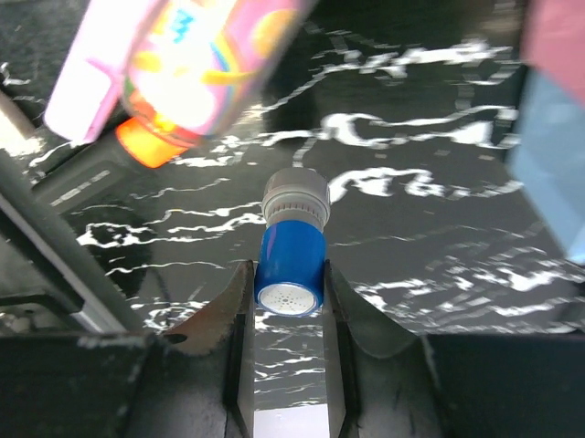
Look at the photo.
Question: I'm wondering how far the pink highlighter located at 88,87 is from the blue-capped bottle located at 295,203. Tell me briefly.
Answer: Estimated: 10.3 centimeters.

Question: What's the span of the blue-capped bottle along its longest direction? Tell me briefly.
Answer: Roughly 6.3 centimeters at its longest.

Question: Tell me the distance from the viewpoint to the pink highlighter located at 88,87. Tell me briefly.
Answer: Roughly 15.3 centimeters.

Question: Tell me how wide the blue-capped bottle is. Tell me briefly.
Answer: Best guess: 2.5 centimeters.

